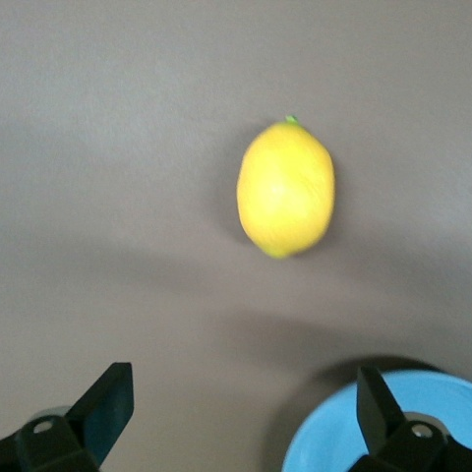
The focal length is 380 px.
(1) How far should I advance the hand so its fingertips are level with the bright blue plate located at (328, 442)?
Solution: 5.3 in
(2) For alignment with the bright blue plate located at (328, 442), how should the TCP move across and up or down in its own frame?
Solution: right: 2.3 in / down: 4.5 in
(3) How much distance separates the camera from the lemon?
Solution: 8.9 in
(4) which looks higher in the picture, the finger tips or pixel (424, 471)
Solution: the finger tips
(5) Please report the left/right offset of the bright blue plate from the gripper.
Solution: right: 2.3 in
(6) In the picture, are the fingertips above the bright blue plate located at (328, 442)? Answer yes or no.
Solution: yes
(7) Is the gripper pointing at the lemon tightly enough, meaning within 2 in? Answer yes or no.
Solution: no
